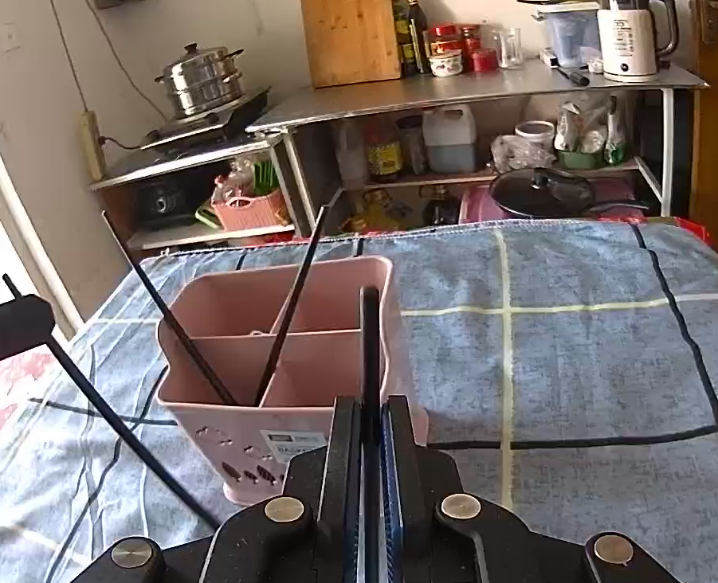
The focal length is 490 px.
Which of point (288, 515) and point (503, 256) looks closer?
point (288, 515)

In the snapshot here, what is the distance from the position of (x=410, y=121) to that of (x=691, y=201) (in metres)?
0.917

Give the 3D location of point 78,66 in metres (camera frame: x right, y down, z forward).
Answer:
(-0.960, -0.765, 1.349)

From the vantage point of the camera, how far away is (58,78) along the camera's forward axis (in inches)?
50.51

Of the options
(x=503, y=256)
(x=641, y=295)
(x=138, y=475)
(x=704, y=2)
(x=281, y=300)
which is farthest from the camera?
(x=704, y=2)

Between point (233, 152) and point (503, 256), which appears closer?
point (503, 256)

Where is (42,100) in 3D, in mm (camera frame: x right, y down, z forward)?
(-1008, -604, 1238)

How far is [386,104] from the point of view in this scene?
1182 millimetres

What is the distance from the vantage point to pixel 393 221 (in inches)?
66.88

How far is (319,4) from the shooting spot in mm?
1408

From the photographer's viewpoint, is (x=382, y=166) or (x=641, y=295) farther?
(x=382, y=166)

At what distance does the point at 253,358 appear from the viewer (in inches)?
11.87

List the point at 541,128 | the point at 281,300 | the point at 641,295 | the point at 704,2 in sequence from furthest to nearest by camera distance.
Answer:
the point at 541,128 > the point at 704,2 > the point at 641,295 > the point at 281,300

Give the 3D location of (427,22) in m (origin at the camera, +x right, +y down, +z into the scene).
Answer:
(0.219, -0.867, 1.404)

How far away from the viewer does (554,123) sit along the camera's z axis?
148.2 cm

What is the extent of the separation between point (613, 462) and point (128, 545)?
0.311 meters

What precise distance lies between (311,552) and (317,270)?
24.9 centimetres

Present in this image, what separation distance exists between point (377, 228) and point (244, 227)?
1.501 ft

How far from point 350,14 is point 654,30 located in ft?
3.045

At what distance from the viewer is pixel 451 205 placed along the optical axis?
163.5cm

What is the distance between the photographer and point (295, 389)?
30.3cm

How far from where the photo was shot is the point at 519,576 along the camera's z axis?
61 millimetres

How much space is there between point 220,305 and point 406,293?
0.725 ft
